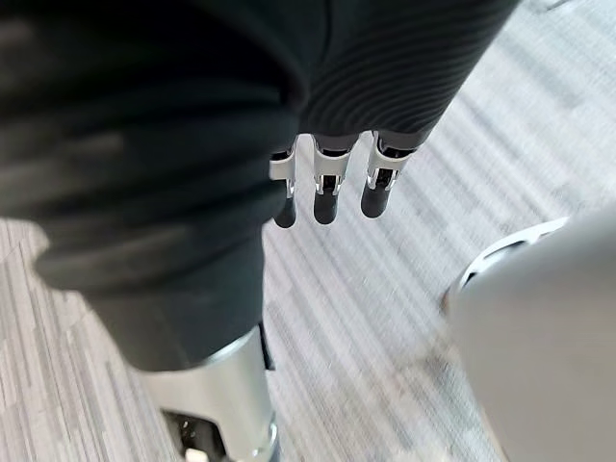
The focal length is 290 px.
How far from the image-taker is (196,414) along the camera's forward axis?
6.8 cm

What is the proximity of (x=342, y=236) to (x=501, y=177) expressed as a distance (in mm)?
307

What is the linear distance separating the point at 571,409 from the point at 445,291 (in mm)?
410

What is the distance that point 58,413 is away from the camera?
0.85m

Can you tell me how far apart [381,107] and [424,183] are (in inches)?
21.30

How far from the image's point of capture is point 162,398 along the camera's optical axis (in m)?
0.07

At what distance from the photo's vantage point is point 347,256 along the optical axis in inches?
24.61

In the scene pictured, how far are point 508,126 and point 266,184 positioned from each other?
619 millimetres

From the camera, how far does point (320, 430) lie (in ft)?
2.02

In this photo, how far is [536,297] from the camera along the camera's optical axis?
6.88 inches

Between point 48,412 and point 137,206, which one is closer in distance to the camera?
point 137,206

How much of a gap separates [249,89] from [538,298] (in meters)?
0.20

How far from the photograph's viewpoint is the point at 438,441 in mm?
520

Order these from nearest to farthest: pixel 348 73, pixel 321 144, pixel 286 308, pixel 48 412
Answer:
1. pixel 348 73
2. pixel 321 144
3. pixel 286 308
4. pixel 48 412

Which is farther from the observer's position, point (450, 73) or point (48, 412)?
point (48, 412)

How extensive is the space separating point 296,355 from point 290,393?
0.278ft

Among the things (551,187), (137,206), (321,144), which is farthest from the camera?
(551,187)

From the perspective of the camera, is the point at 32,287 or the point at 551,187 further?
the point at 32,287

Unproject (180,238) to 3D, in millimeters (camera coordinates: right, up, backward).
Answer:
(-21, 1, -51)

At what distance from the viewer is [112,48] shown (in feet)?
0.12

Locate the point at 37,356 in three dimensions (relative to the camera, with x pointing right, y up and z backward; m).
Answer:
(-0.839, -0.362, -0.923)

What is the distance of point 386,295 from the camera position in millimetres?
585

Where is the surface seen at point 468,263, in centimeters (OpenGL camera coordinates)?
(30.6, -3.6, -52.7)
